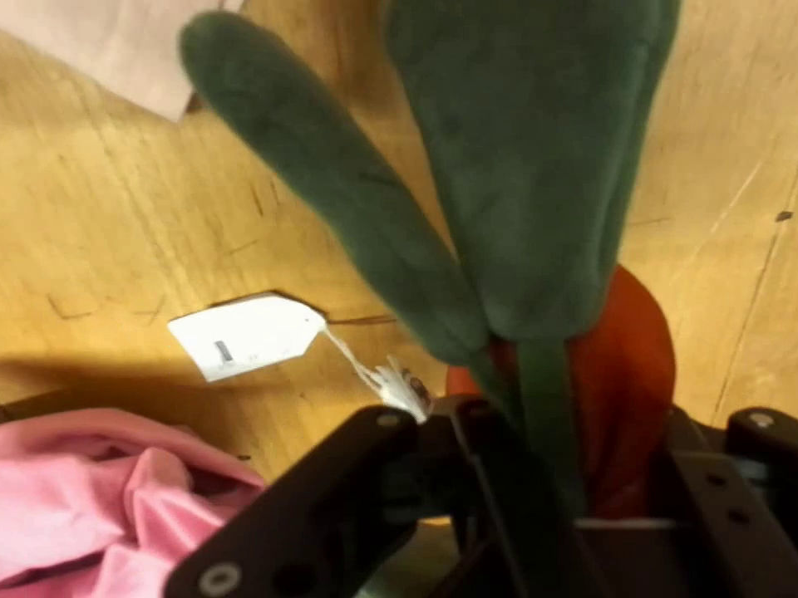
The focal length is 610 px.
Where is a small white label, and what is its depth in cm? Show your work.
Location: (243, 335)
Edge pixels: (187, 352), (318, 314)
Size in pixels = sqrt((318 - 187)^2 + (352 - 314)^2) = 136 px
Physical size ≈ 5.2 cm
Depth = focal length * physical size / size in pixels = 610 * 5.2 / 136 = 23.3 cm
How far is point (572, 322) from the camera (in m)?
0.125
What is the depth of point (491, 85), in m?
0.138
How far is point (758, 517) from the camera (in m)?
0.089
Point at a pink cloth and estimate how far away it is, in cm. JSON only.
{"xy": [59, 505], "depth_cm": 19.0}
